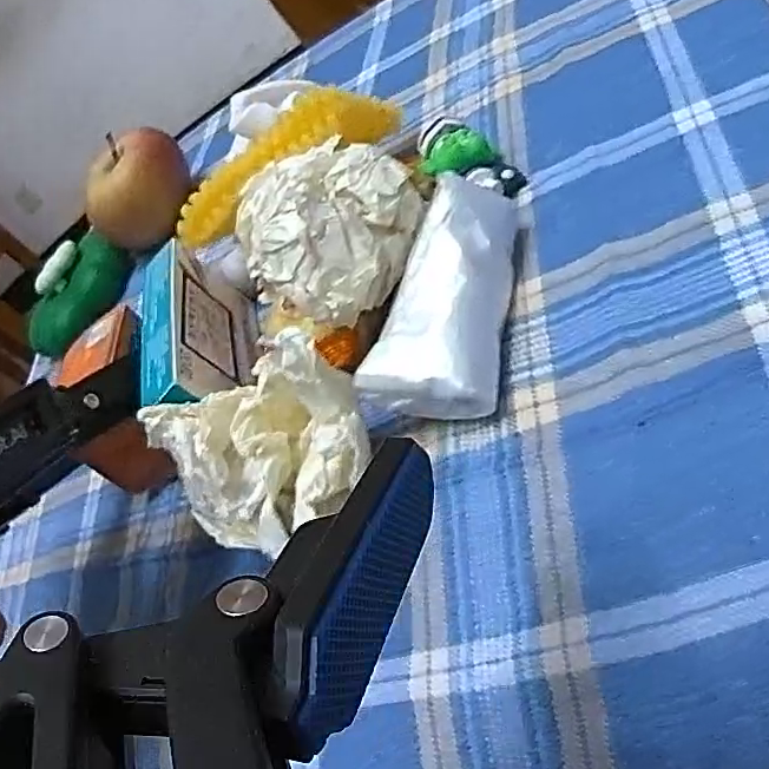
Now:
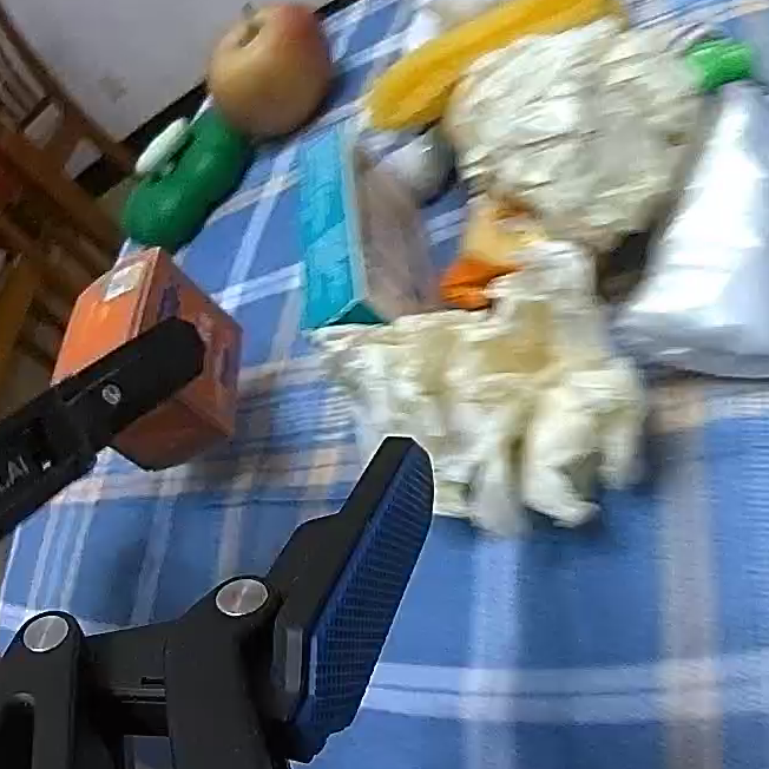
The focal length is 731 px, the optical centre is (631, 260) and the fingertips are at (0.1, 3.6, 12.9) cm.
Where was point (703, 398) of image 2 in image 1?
[439, 438]
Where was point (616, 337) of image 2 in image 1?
[356, 396]
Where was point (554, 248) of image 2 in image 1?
[291, 332]
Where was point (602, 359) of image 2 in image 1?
[335, 415]
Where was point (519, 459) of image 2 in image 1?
[292, 499]
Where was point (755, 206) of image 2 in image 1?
[455, 277]
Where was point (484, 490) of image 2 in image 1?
[262, 525]
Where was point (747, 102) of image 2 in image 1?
[452, 188]
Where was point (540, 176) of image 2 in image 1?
[287, 274]
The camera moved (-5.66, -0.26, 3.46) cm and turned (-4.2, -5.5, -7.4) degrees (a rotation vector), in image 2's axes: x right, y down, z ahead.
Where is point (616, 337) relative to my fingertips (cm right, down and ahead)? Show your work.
Match in image 1: (356, 396)
Lens distortion: too large to triangulate
Estimated depth ≈ 15.7 cm
Right of the camera = (x − centre x) × depth / focal length = (616 − 631) × 15.7 / 731 = -0.3 cm
Down from the camera = (y − centre y) × depth / focal length = (337 − 260) × 15.7 / 731 = 1.7 cm
Offset = (right, down, depth) − fingertips = (-0.3, 1.7, 15.7) − (0.1, 3.6, 12.9) = (-0.4, -1.9, 2.8) cm
If I closed now, would that point be between the fingertips? no
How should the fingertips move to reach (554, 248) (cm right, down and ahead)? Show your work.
Match in image 1: (291, 332)
Lens distortion: too large to triangulate
Estimated depth ≈ 15.4 cm
Right of the camera = (x − centre x) × depth / focal length = (554 − 631) × 15.4 / 731 = -1.6 cm
Down from the camera = (y − centre y) × depth / focal length = (248 − 260) × 15.4 / 731 = -0.3 cm
Offset = (right, down, depth) − fingertips = (-1.6, -0.3, 15.4) − (0.1, 3.6, 12.9) = (-1.7, -3.9, 2.5) cm
If I closed now, would that point be between the fingertips? no
